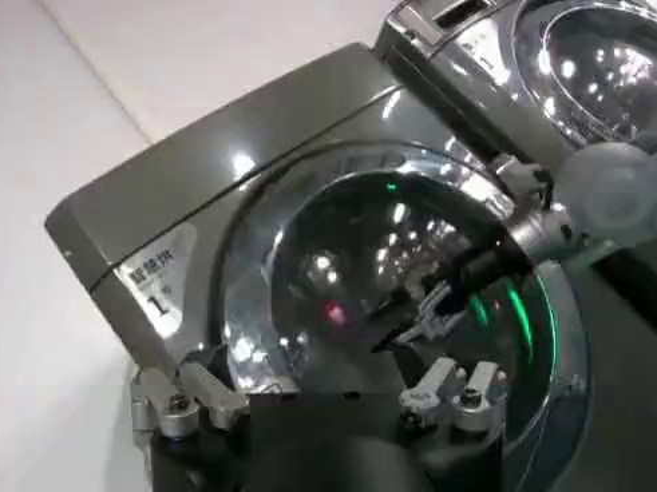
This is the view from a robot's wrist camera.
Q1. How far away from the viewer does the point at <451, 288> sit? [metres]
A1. 0.503 metres.

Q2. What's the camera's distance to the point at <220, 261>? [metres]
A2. That's 0.598 metres.

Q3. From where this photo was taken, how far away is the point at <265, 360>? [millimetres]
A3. The camera is 578 millimetres from the point at <265, 360>.

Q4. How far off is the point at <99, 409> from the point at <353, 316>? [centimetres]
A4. About 83.7 centimetres.

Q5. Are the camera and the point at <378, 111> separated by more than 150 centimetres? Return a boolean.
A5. False

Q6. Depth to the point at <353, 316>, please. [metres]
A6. About 0.691 metres from the camera.

